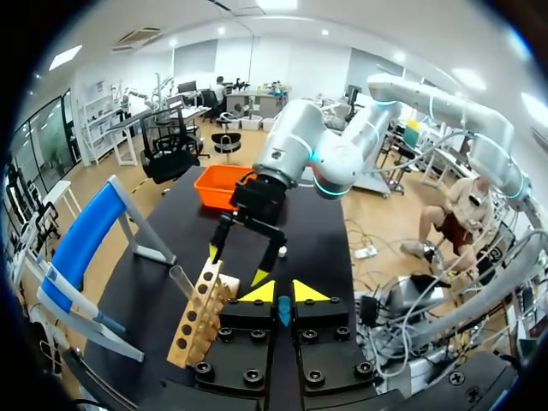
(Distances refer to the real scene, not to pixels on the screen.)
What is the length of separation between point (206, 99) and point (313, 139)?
469.5cm

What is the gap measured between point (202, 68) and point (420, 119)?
6.639m

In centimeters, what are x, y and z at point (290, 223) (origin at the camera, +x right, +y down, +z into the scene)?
(2.5, 3.0, 58.2)

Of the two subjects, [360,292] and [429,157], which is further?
[429,157]

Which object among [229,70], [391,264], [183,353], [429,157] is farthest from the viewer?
[229,70]

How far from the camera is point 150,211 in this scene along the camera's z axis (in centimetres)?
154.9

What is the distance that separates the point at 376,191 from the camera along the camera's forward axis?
2.268 metres

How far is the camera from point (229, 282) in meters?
0.396

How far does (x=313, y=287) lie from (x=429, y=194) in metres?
3.402

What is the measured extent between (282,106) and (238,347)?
443.7cm

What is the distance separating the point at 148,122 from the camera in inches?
46.75

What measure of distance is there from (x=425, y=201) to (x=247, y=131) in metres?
3.556

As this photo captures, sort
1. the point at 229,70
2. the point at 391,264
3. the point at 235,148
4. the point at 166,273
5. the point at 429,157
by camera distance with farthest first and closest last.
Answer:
1. the point at 229,70
2. the point at 429,157
3. the point at 235,148
4. the point at 391,264
5. the point at 166,273

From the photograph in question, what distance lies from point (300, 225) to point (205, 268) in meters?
0.331

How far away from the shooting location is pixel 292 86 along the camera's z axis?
3.888 meters

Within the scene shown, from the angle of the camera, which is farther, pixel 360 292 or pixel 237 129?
pixel 237 129

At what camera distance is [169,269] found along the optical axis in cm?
40.4

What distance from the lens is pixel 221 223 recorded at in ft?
1.089

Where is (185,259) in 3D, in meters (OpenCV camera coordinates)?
(-0.266, 0.123, 0.436)

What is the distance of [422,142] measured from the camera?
2918 mm

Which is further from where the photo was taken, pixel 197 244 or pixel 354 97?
pixel 354 97

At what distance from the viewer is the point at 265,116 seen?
3453 millimetres

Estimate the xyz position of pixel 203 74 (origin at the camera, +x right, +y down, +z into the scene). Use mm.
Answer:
(-2322, -4076, 3749)
